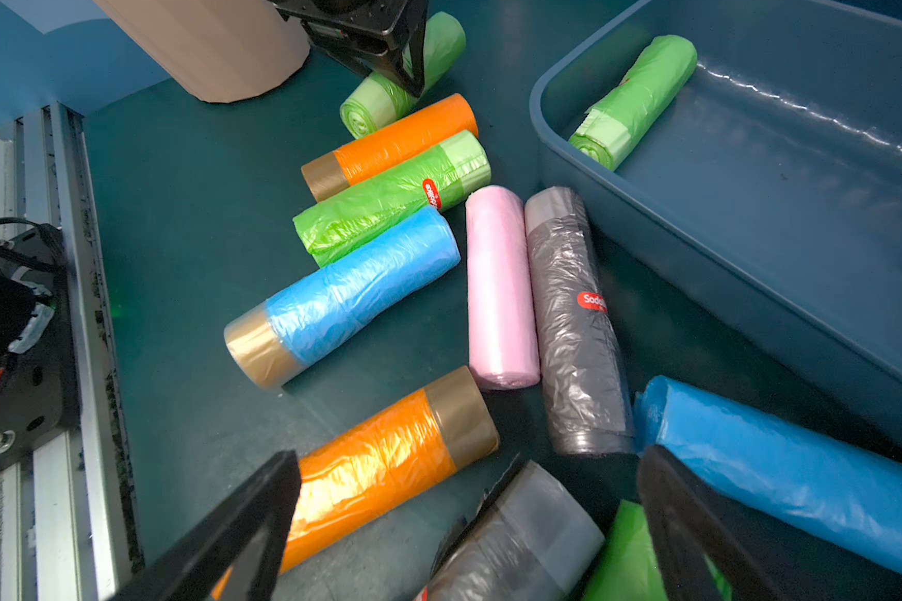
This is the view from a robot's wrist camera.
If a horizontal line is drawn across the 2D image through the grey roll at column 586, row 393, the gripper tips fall below it.
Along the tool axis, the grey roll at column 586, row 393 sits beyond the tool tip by 2.9 inches.
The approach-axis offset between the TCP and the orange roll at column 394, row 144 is 9.5 inches.
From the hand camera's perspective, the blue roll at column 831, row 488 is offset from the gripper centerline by 2.3 inches down.
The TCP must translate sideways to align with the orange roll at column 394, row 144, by 2.2 inches to the left.
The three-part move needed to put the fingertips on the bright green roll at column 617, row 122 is 4.7 inches to the right, 2.8 inches up and 9.0 inches forward.
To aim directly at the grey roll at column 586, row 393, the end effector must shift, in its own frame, down.
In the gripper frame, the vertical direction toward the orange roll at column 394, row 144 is up.
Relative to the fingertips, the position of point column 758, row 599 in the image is lower.
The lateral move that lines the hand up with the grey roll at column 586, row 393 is 2.5 inches to the right.
